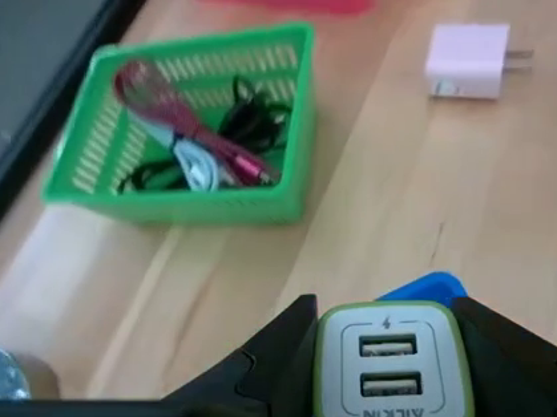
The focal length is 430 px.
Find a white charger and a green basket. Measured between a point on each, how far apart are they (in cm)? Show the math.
White charger: at (469, 57), depth ≈ 24.6 cm
Green basket: at (263, 53), depth ≈ 26.1 cm
Gap across the image ≈ 12.1 cm
Depth gap = 26.1 - 24.6 = 1.5 cm
Total distance = √(gap across the image² + depth gap²) = √(12.1² + 1.5²) = 12.2 cm
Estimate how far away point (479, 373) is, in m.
0.09
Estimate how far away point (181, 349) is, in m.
0.24
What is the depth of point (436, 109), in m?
0.27
